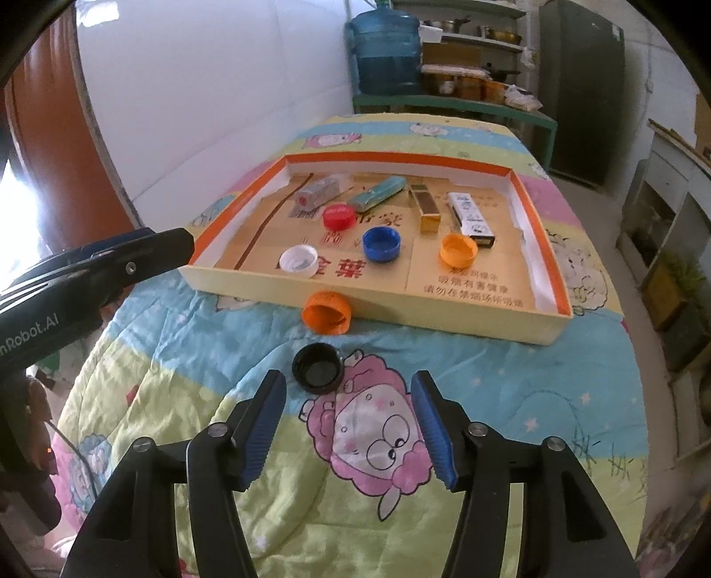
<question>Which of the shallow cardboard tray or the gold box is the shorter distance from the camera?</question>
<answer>the shallow cardboard tray</answer>
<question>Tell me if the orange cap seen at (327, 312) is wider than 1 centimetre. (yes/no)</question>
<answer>yes</answer>
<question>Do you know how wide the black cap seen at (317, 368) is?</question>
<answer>2.9 centimetres</answer>
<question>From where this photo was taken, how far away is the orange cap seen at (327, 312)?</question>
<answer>17.4 centimetres</answer>
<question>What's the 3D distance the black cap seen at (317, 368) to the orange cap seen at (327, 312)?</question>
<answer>3.7 centimetres</answer>
